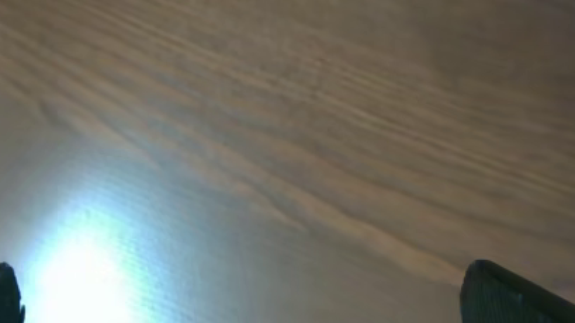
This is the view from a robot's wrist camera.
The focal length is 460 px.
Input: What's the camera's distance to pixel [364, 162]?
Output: about 30.7 cm
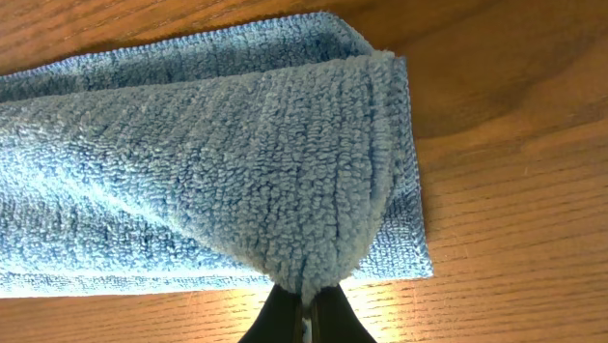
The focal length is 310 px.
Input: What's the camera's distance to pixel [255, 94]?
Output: about 11.3 cm
